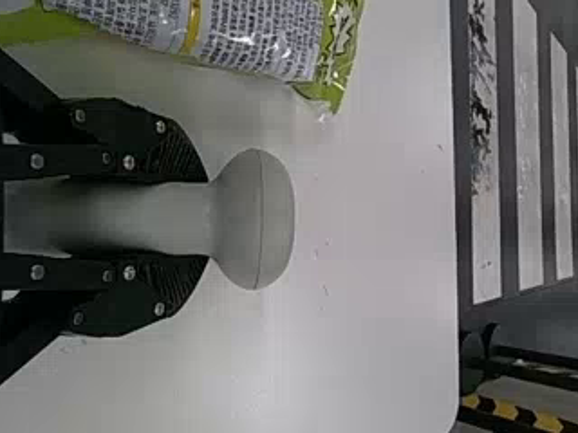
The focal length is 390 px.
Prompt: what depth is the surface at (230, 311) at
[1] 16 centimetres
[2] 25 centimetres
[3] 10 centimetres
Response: 2

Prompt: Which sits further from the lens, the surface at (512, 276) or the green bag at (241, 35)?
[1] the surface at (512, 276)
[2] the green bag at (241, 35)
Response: 1

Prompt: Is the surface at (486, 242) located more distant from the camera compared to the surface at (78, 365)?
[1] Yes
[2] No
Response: 1

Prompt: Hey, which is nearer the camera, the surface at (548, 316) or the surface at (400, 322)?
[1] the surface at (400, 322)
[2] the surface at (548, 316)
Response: 1

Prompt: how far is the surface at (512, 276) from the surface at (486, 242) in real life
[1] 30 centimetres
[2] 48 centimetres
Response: 2

